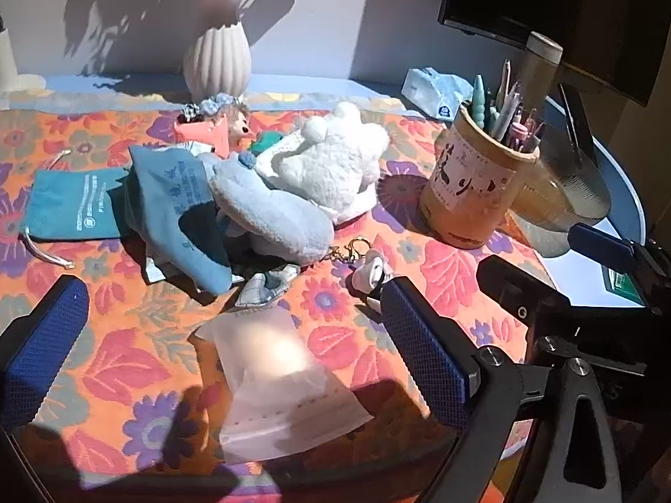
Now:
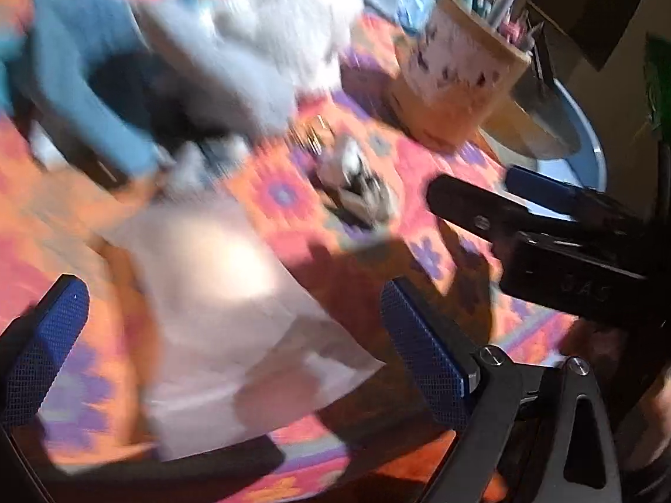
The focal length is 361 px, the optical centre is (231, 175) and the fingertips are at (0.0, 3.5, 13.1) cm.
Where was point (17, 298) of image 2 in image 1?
[133, 370]
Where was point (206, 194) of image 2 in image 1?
[264, 306]
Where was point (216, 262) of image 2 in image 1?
[269, 349]
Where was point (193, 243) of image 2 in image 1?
[254, 337]
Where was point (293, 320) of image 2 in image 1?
[316, 388]
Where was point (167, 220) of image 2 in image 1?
[237, 322]
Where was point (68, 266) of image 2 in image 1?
[169, 351]
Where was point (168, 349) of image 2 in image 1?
[234, 403]
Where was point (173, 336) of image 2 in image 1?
[237, 395]
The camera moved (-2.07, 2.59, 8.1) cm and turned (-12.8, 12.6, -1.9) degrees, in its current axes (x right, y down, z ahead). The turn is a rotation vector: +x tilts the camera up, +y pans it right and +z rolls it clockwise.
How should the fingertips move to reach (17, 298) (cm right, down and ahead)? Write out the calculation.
Same point in image 1: (133, 370)
Lens distortion: too large to triangulate
Depth ≈ 13.6 cm
Right of the camera ≈ -9.7 cm
Down from the camera ≈ 5.6 cm
Offset = (right, down, depth) - fingertips = (-9.7, 5.6, 13.6) - (0.0, 3.5, 13.1) = (-9.7, 2.1, 0.5) cm
Between the fingers? no
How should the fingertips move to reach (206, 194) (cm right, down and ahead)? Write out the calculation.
Same point in image 1: (264, 306)
Lens distortion: too large to triangulate
Depth ≈ 16.2 cm
Right of the camera = (x - centre x) × depth / focal length = (206 - 231) × 16.2 / 361 = -1.1 cm
Down from the camera = (y - centre y) × depth / focal length = (194 - 175) × 16.2 / 361 = 0.9 cm
Offset = (right, down, depth) - fingertips = (-1.1, 0.9, 16.2) - (0.0, 3.5, 13.1) = (-1.1, -2.6, 3.1) cm
Between the fingers? no
